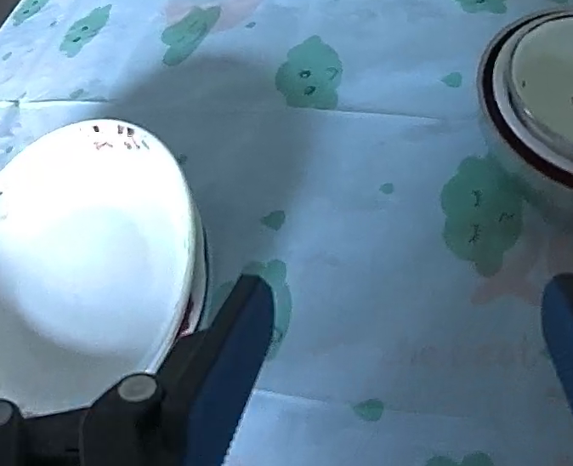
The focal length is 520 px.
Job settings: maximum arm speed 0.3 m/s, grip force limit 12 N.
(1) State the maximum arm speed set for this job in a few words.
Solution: 0.3 m/s
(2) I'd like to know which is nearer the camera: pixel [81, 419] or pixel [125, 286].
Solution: pixel [81, 419]
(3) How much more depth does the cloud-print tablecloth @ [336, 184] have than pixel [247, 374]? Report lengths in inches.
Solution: 7.1
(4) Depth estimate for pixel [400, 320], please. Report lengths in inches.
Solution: 9.6
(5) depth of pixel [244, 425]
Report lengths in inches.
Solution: 9.4
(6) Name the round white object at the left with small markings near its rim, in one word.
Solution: Plate
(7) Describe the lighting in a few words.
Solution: Dim and bluish, with soft shadows
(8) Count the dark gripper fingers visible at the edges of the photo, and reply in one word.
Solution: Two
